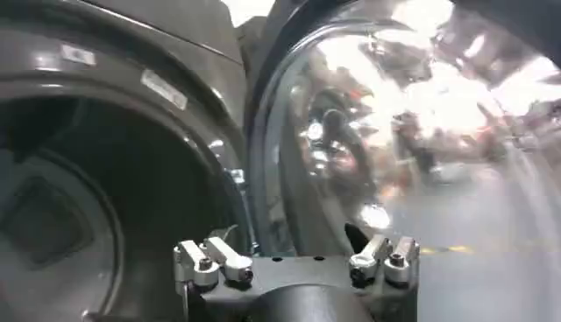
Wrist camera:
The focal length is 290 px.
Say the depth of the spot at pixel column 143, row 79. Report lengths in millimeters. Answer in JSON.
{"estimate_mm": 411}
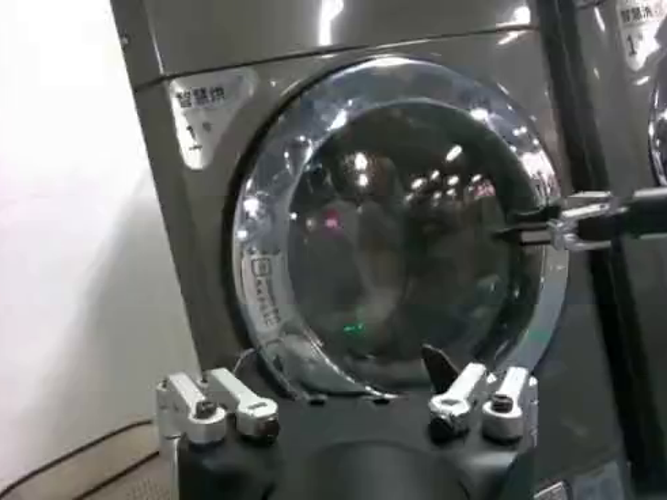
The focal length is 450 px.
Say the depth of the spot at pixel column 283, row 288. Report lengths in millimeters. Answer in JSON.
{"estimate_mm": 606}
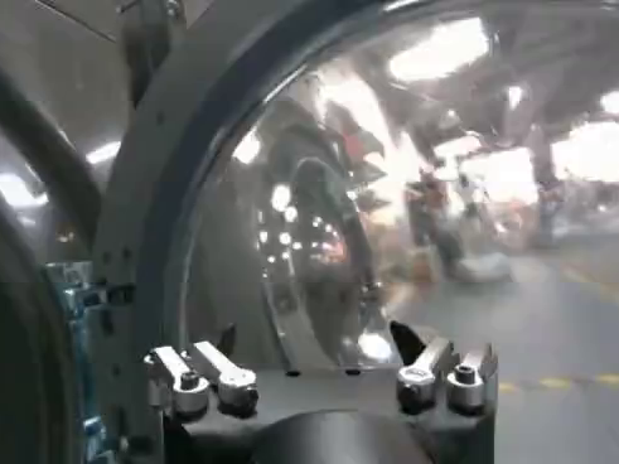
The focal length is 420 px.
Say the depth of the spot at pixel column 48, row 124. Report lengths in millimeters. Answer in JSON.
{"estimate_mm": 328}
